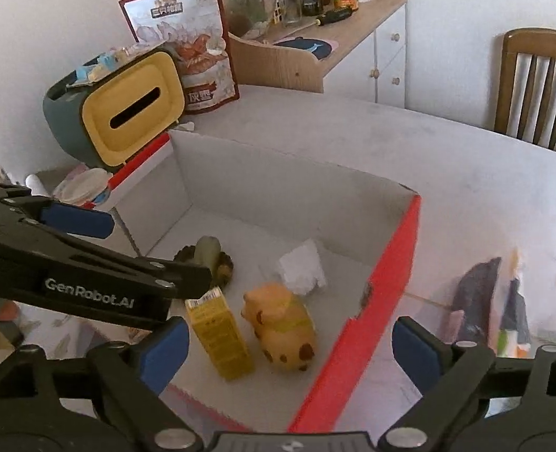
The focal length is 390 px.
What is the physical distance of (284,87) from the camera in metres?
0.677

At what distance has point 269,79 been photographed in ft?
2.216

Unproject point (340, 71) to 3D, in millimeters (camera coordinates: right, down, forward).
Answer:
(116, -292, 696)

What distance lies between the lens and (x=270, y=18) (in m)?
0.807

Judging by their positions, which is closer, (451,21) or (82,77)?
(82,77)

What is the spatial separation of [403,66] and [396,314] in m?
0.954

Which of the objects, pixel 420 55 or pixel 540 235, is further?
pixel 420 55

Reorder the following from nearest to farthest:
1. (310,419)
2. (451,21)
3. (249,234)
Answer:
(310,419) < (249,234) < (451,21)

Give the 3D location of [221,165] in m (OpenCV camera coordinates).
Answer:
(-0.059, -0.063, 0.403)

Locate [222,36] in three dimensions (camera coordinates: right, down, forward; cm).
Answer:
(-9.0, -30.2, 57.2)

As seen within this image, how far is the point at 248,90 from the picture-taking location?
2.228ft

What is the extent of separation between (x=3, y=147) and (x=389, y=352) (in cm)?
62.1

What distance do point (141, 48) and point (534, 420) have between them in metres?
0.597

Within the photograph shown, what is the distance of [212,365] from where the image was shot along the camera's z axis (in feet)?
1.070

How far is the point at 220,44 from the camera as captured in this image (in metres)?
0.576

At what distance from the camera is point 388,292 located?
29.1 centimetres

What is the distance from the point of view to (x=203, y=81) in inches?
23.91

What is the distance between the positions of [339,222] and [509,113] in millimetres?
844

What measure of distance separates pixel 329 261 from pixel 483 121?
0.987 meters

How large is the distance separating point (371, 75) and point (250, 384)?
0.753 m

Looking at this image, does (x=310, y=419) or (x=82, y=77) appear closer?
(x=310, y=419)

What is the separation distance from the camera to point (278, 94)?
0.648 metres

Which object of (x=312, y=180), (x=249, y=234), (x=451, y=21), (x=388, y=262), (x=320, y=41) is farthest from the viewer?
(x=451, y=21)
